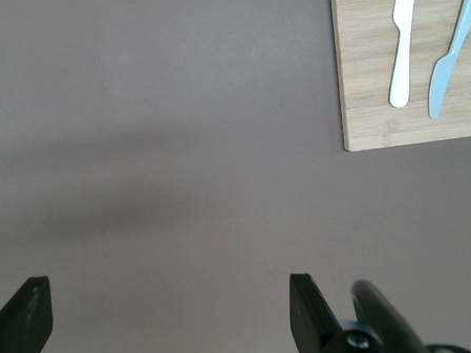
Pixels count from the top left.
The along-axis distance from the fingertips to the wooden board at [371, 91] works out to 0.348 m.
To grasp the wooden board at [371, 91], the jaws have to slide right.
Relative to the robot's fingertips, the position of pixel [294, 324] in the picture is lower.
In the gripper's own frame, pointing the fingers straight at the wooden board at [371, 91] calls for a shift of 0.232 m to the right and 0.072 m up.
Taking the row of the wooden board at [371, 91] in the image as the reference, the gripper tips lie below it.
